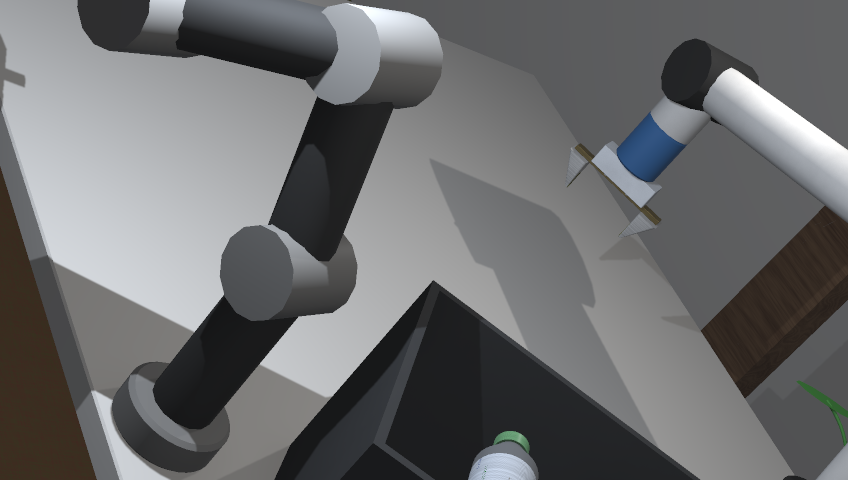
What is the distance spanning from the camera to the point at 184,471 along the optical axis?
130.6 centimetres

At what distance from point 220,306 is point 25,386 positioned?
4.021 ft

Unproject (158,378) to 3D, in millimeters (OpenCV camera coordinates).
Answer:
(-220, 115, 1316)

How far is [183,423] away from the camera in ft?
4.255

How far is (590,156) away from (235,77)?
0.434 meters

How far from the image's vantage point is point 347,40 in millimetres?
1162

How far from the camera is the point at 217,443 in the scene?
131.1 centimetres

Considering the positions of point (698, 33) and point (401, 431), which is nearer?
point (401, 431)

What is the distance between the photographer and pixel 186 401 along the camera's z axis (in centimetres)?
128.6

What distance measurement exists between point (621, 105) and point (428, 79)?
261.8cm

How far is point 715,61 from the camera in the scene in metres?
1.756

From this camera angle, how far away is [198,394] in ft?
4.200

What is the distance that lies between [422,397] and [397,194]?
23.48 inches

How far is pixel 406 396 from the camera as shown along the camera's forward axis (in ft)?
4.529

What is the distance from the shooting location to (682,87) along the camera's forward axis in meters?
1.775

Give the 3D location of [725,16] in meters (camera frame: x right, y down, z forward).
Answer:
(0.688, -0.510, 3.619)

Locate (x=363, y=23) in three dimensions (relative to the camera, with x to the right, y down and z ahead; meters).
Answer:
(-0.044, -0.157, 1.153)

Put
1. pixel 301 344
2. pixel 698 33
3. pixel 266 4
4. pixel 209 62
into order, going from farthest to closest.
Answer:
pixel 698 33 → pixel 209 62 → pixel 301 344 → pixel 266 4

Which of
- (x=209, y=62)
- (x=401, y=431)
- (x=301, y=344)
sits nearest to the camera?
(x=401, y=431)

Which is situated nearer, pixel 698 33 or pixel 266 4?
pixel 266 4

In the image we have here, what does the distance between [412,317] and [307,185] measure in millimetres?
166

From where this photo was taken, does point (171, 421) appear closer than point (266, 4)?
No

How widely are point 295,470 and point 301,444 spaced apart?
0.208 ft
